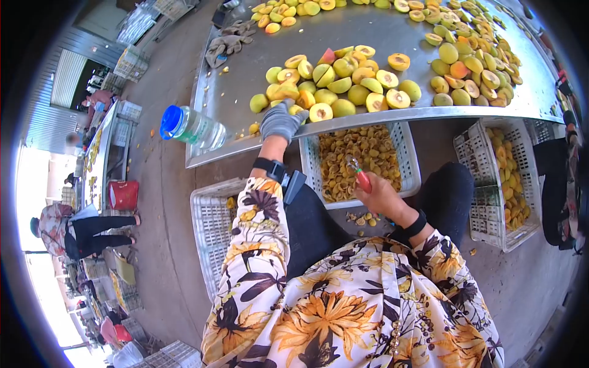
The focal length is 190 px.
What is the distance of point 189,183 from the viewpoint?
3.576ft

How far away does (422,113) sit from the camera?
13.41 inches

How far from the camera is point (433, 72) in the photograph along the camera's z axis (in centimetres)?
38.0

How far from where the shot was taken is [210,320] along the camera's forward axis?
0.172 metres

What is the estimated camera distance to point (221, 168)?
1.013 meters

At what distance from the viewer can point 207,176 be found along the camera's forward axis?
1.048 meters

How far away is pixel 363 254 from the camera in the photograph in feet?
1.134

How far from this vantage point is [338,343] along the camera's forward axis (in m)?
0.142

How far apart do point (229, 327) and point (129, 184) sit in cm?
175.2

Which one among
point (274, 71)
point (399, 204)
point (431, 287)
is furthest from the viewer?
point (274, 71)

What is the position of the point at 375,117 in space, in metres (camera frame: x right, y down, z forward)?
(0.159, -0.159, 0.372)

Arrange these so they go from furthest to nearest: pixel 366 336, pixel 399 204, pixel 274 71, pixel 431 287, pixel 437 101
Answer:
pixel 274 71 > pixel 437 101 > pixel 399 204 > pixel 431 287 > pixel 366 336

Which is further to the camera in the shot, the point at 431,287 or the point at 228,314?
the point at 431,287

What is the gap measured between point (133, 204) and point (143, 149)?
0.529 m

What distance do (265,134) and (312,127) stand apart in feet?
0.384

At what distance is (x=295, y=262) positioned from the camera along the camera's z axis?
440 mm

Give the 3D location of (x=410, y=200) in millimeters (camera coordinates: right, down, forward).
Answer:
(339, 32, 528)

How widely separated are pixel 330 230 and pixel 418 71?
533 millimetres

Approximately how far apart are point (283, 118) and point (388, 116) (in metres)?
0.226

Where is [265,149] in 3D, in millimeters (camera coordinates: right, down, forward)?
(-69, -75, 338)

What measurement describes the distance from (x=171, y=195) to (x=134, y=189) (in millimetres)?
565

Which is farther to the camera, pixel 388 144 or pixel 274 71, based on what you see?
pixel 388 144

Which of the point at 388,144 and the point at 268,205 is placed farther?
the point at 388,144
